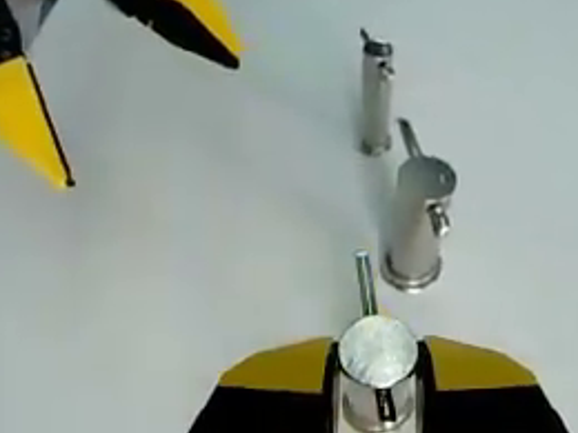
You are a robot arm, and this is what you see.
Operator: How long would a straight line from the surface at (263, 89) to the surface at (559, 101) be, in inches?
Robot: 7.2 in.
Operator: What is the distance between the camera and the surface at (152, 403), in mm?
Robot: 178 mm.
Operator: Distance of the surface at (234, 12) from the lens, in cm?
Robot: 33.1 cm.
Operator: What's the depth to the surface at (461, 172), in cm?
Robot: 22.6 cm.
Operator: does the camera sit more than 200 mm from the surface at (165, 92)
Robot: Yes.
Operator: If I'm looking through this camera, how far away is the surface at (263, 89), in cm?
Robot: 27.6 cm.
